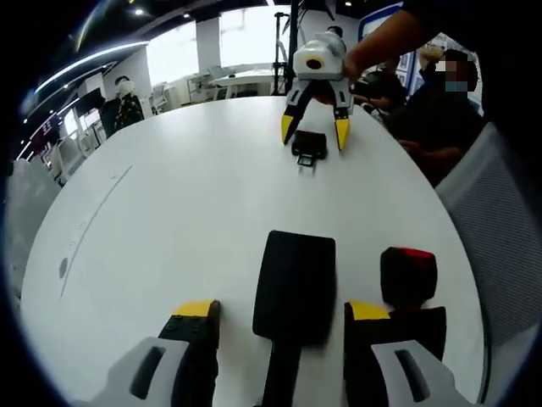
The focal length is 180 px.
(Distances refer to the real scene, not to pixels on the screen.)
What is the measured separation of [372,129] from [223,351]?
0.47 metres

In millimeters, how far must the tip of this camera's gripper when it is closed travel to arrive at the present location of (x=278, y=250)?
36

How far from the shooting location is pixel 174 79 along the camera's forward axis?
2749mm

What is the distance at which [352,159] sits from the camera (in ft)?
0.82

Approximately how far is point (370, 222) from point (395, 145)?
25.5cm

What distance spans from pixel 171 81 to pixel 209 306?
4916 mm

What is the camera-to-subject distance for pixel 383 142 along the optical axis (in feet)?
1.01

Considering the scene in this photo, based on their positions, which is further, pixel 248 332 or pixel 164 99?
pixel 164 99

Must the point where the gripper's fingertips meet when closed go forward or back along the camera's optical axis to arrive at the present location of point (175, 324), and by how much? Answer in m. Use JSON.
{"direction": "back", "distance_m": 0.045}

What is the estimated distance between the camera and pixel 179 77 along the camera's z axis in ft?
9.00

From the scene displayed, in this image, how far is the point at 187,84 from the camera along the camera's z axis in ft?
9.57

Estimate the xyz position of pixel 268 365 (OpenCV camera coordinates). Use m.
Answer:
(-0.008, 0.102, 0.093)

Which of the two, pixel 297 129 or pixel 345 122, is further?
pixel 297 129

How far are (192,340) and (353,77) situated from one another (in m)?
0.38

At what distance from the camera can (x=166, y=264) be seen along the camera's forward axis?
0.14m

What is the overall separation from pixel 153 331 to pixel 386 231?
24.0 cm

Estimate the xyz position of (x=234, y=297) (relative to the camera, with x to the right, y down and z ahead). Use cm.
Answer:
(-3.5, 6.2, 12.6)

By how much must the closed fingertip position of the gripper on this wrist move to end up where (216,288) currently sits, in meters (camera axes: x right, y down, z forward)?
(-0.054, -0.001, 0.014)

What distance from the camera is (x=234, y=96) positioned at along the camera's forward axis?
1.71 m

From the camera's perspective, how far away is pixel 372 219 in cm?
17.5

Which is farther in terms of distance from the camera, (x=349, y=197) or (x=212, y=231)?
(x=349, y=197)

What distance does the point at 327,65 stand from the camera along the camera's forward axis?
19.3 centimetres

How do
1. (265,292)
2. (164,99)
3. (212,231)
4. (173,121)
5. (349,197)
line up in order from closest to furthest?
(265,292)
(212,231)
(349,197)
(173,121)
(164,99)

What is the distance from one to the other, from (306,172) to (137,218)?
22.8 centimetres

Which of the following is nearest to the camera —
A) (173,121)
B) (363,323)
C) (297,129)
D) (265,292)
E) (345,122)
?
(363,323)

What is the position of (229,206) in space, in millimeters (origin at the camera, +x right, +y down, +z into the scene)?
(-54, -11, 186)

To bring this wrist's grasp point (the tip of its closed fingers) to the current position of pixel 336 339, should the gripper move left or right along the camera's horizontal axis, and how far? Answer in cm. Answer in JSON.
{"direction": "right", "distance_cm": 3.8}
